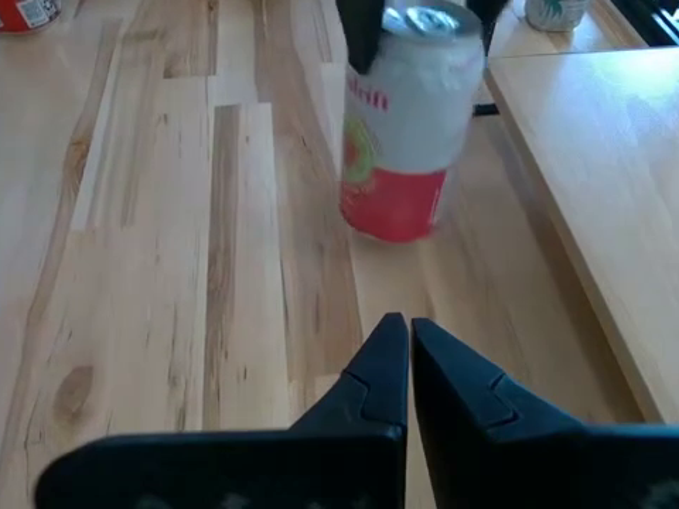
Question: Is it the case that point (103, 109) lies farther from the camera than point (190, 231)?
A. No
B. Yes
Answer: B

Question: Camera-wise, point (282, 47) or point (378, 239), which is closer?
A. point (378, 239)
B. point (282, 47)
Answer: A

Question: How far is point (501, 161) from where the picture was taken?
A. 66.7 centimetres
B. 33.8 centimetres
Answer: B

Question: What's the depth of point (579, 105) in this frame?
A. 30.5 centimetres
B. 20.1 centimetres
C. 13.3 centimetres
Answer: A

Question: Determine whether point (147, 215) is positioned at a distance of less than 15 centimetres from the camera.
A. Yes
B. No
Answer: B

Question: Measure the straight-line distance from point (190, 231) to point (282, 47).
A. 21.1 centimetres
B. 33.8 centimetres
C. 54.1 centimetres
D. 13.2 centimetres
Answer: A

Question: How far is point (501, 161) located from point (103, 109)?
A. 31.1 centimetres
B. 19.7 centimetres
C. 49.2 centimetres
Answer: A

